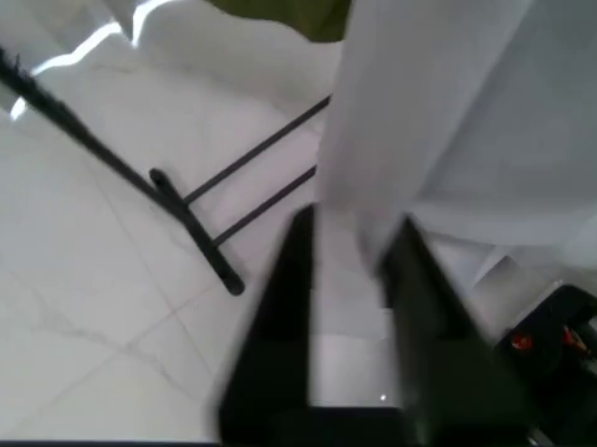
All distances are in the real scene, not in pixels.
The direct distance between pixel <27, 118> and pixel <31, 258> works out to 17.6 inches.
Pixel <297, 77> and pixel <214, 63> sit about 10.2 inches from each other.
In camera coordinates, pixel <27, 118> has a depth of 47.8 inches.
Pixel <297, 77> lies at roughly 45.6 inches from the camera.
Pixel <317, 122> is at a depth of 43.2 inches.
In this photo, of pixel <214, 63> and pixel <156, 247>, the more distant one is pixel <214, 63>.
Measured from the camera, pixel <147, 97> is 47.0 inches away.
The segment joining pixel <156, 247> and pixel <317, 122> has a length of 21.2 inches.
